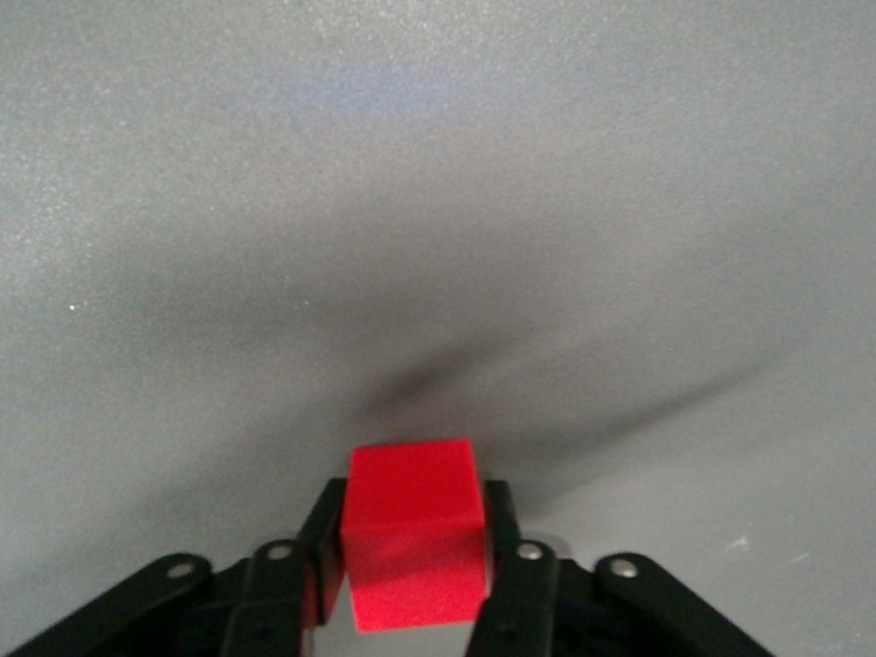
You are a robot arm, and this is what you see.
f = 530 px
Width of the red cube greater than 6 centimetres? No
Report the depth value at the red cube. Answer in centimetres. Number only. 12.9
